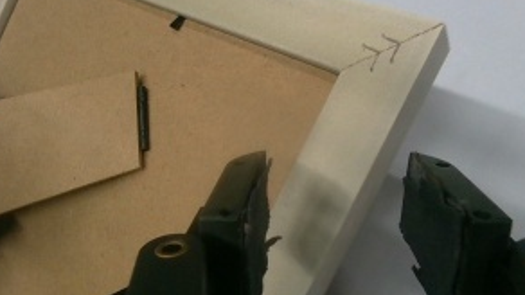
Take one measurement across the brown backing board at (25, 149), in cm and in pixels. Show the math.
Real size ~ 4.8 cm
Opposite edges: (14, 98), (37, 200)
Apparent size = sqrt((37 - 14)**2 + (200 - 98)**2) = 105 px
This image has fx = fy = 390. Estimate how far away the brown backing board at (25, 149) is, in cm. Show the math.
Distance from the camera = focal length * real size / apparent size = 390 * 4.8 / 105 = 17.8 cm
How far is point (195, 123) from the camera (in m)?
0.166
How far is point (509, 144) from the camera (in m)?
0.171
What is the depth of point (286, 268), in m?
0.127
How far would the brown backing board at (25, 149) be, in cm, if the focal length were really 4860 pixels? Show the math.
Distance from the camera = focal length * real size / apparent size = 4860 * 4.8 / 105 = 222.2 cm
